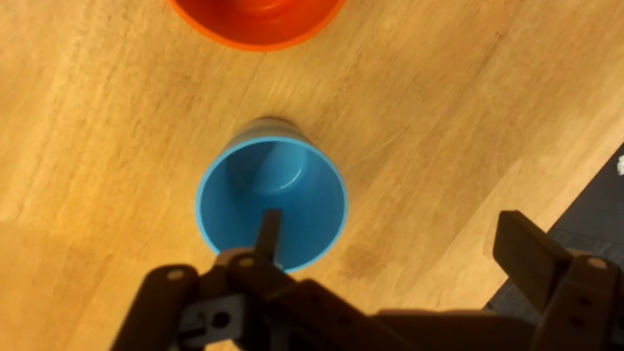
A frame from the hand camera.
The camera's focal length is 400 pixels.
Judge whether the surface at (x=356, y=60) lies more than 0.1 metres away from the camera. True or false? true
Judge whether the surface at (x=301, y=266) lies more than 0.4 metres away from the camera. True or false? false
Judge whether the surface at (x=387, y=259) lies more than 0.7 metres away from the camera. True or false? false
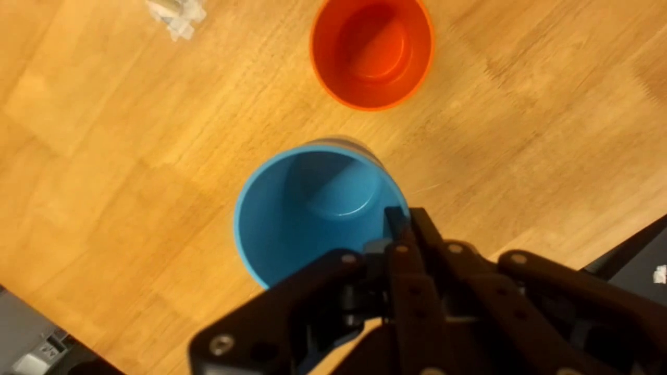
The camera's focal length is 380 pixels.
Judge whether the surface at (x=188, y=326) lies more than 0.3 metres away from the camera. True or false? true
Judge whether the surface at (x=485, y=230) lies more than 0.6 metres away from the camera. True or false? false
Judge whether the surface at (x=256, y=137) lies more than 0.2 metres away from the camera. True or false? true
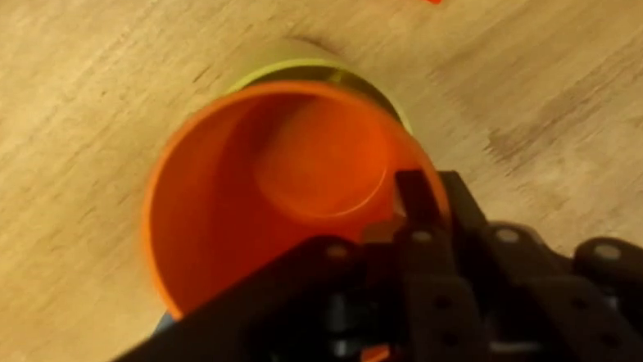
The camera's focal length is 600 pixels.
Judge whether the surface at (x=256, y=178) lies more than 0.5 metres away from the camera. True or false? false
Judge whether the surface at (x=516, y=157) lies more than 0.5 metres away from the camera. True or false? false
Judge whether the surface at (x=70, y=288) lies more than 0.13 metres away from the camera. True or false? true
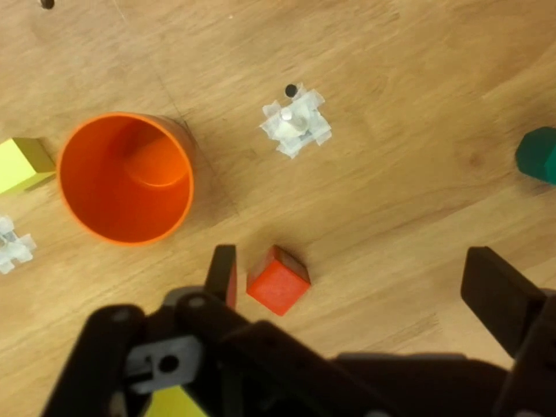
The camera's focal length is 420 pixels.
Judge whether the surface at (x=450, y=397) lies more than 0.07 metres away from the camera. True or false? true
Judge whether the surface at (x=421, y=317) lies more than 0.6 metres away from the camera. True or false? false
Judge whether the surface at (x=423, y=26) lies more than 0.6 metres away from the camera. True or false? false
